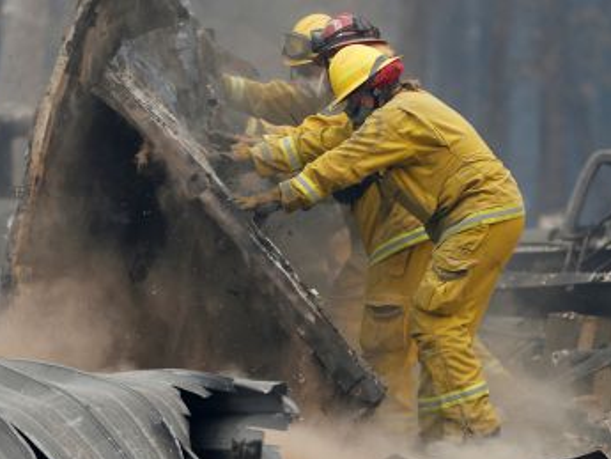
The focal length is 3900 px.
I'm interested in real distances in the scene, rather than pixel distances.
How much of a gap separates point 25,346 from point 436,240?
1.88 metres

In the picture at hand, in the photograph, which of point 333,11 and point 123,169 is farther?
point 333,11

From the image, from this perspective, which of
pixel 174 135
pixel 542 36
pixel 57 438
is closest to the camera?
pixel 57 438

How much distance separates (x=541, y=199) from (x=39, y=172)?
123 ft

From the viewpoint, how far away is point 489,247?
1681cm

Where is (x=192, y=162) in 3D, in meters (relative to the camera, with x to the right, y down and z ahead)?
(-0.45, -0.27, 15.61)

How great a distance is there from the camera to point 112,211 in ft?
55.8

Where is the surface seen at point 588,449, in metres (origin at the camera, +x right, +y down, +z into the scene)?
(1.26, 0.98, 17.31)

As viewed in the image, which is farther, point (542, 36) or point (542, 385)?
point (542, 36)

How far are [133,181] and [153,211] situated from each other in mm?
156

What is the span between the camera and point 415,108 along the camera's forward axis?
16578 mm

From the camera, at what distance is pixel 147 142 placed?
53.2ft

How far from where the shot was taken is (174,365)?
55.8ft

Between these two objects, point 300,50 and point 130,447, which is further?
point 300,50

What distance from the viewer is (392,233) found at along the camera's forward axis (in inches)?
676

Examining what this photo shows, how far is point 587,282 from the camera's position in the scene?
2090cm

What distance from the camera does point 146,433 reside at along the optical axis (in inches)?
514

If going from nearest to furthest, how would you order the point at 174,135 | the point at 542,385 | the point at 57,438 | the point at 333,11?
the point at 57,438 → the point at 174,135 → the point at 542,385 → the point at 333,11

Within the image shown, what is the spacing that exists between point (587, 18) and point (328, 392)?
1578 inches

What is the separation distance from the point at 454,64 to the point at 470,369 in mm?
46098

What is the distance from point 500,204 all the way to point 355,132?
78cm

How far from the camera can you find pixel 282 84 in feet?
61.9

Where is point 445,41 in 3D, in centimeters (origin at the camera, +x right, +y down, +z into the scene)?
(223, -299, 6206)
